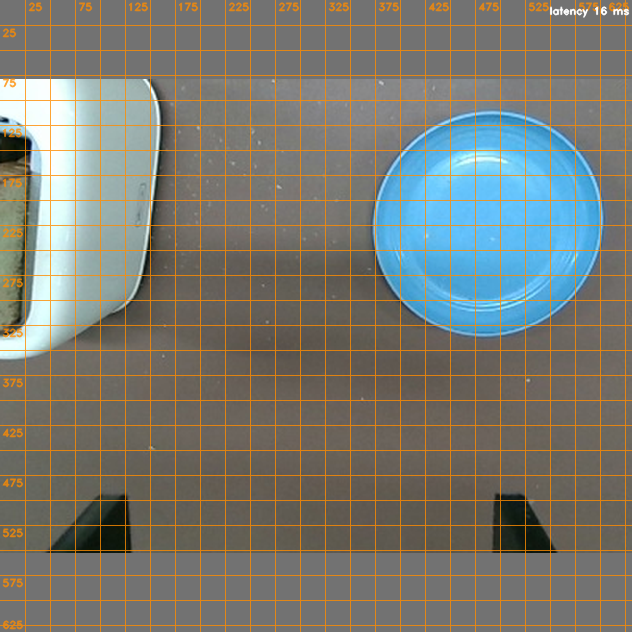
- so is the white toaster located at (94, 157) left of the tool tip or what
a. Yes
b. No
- a. Yes
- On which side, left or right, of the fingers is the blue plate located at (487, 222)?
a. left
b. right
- b. right
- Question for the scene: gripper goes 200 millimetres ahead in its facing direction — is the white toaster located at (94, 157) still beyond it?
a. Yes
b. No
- a. Yes
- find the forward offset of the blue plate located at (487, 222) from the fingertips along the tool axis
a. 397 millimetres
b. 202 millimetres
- a. 397 millimetres
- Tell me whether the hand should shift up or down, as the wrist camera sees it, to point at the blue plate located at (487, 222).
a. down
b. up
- b. up
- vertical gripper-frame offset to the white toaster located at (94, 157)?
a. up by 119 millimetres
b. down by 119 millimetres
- a. up by 119 millimetres
